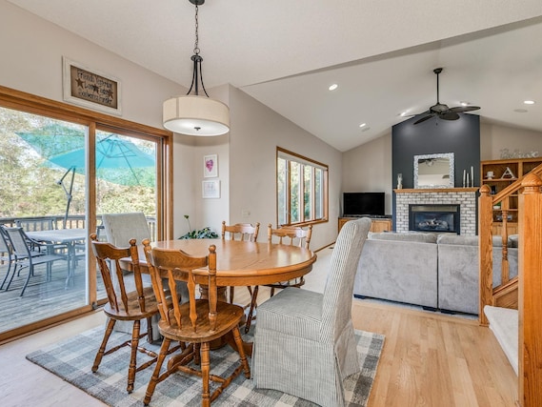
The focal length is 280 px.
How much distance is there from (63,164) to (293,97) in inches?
124

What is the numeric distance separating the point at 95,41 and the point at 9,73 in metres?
0.84

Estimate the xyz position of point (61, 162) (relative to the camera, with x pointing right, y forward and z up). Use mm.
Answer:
(-2037, 2807, 401)

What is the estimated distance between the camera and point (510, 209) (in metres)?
6.28

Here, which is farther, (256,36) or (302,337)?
(256,36)

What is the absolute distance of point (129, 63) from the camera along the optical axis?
3.18m

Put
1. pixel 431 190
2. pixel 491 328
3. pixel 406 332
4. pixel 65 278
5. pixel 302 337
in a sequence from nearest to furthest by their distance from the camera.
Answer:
pixel 302 337, pixel 491 328, pixel 406 332, pixel 65 278, pixel 431 190

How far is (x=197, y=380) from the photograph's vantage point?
6.03ft

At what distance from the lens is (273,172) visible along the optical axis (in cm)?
474

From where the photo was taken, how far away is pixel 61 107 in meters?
2.66

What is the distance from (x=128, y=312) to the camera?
5.77ft

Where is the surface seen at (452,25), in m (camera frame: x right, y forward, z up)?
(1.66, 2.49, 1.62)

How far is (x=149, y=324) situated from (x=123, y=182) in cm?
180

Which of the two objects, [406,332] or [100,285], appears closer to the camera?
[406,332]

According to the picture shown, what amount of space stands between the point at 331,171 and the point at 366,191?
1.42m

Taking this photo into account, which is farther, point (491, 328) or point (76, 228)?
point (76, 228)

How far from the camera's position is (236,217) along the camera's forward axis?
12.7 ft

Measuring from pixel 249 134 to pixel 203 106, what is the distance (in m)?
2.08

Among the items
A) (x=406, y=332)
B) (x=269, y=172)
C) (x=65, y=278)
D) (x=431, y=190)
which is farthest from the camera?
(x=431, y=190)

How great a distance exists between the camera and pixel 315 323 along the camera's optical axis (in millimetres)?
1557

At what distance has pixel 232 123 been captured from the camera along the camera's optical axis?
148 inches

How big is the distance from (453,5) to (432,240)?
2264mm

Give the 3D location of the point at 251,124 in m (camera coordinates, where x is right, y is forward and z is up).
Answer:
(-0.27, 4.16, 1.17)
